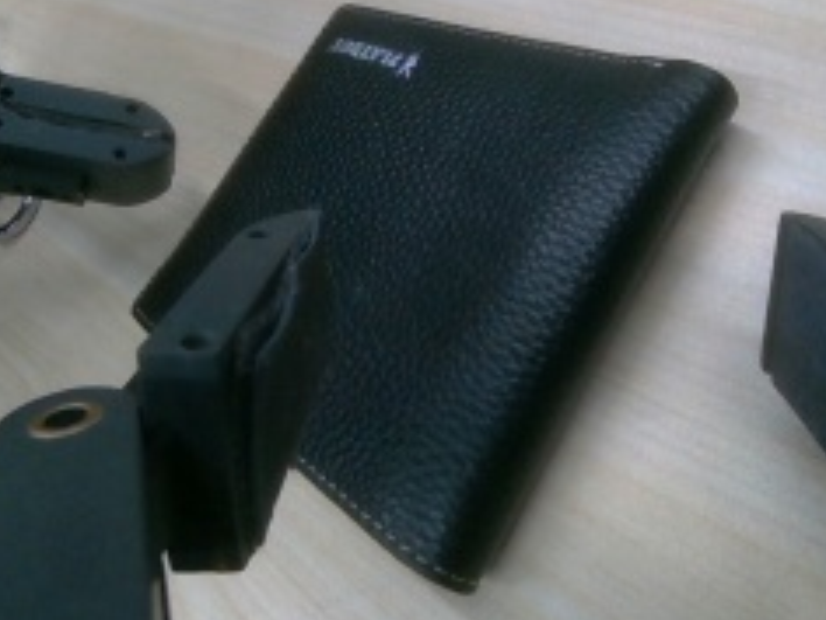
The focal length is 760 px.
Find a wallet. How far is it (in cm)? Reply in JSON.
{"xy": [491, 155], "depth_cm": 15.3}
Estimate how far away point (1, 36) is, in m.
0.328
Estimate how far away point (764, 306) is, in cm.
13.2
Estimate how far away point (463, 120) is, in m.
0.161
